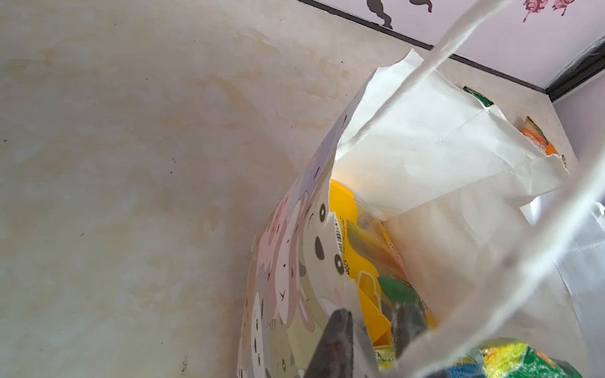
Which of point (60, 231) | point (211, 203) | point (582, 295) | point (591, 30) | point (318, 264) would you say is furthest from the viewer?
point (591, 30)

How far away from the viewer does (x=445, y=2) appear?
0.59 meters

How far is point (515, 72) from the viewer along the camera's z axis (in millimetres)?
763

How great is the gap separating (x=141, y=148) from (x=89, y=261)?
3.98 inches

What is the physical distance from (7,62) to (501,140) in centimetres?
42.4

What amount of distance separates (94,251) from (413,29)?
0.62 metres

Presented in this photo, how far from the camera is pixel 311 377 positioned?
0.07m

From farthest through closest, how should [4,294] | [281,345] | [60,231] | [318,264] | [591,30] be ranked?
[591,30], [60,231], [4,294], [281,345], [318,264]

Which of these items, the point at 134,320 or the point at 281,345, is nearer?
the point at 281,345

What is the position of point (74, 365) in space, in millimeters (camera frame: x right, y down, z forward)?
(-155, 113, 302)

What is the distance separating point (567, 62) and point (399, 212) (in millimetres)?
772

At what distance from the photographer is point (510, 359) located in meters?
0.16

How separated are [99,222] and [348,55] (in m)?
0.38

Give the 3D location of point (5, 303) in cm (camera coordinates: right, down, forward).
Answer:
(-20.1, 7.1, 30.2)

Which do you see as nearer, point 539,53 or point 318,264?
point 318,264

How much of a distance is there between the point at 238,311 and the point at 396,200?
17.2cm

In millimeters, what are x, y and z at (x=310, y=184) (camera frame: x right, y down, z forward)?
(5, -3, 166)

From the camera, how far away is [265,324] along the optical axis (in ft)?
0.70

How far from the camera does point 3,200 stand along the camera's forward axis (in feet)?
1.05

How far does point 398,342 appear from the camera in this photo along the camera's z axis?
8.8cm

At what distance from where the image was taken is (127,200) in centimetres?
35.0

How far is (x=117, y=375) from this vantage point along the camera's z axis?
12.12 inches
